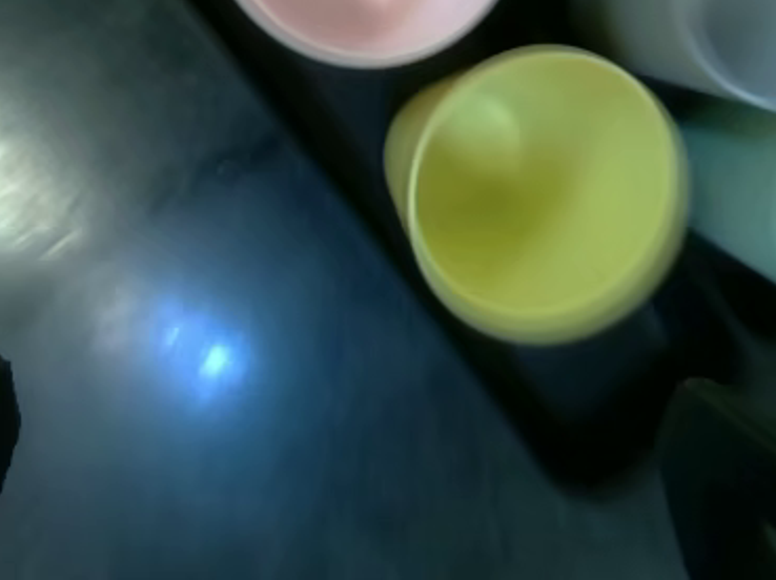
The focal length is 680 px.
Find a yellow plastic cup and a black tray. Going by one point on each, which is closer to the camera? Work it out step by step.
Yellow plastic cup: pixel (535, 167), depth ~ 24.7 cm
Black tray: pixel (581, 394), depth ~ 29.4 cm
Compare the depths: 24.7 < 29.4
Closer: yellow plastic cup
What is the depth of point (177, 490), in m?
0.280
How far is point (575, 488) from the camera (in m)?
0.302
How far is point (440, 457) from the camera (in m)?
0.294
